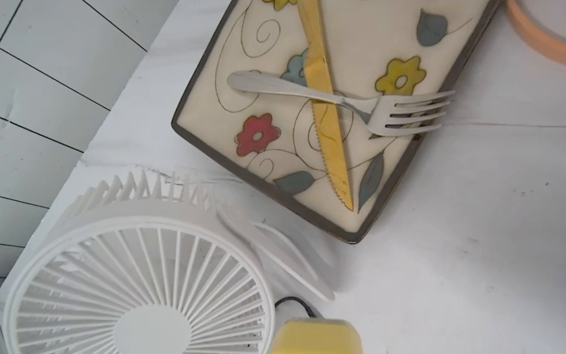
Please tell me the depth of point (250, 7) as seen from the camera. 34.7 cm
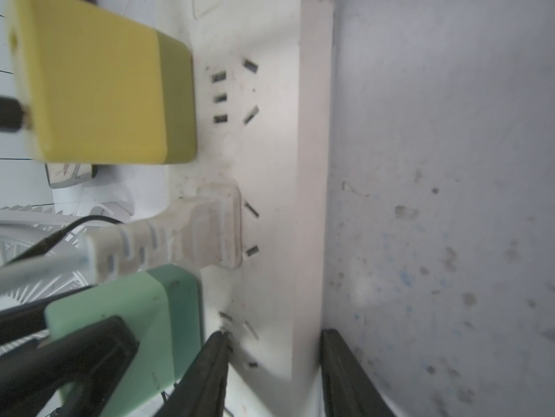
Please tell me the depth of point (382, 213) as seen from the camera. 8.0 cm
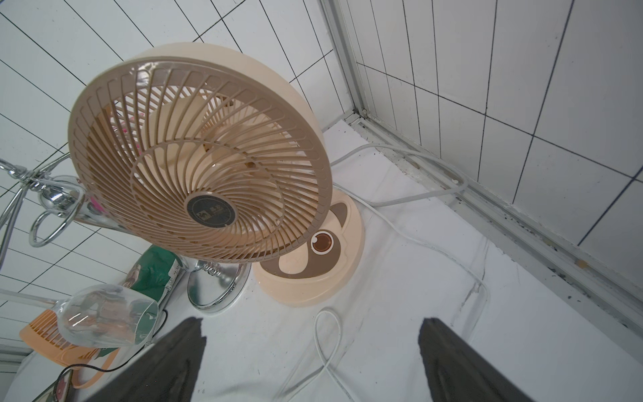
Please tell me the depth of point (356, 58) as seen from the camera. 48.4 cm
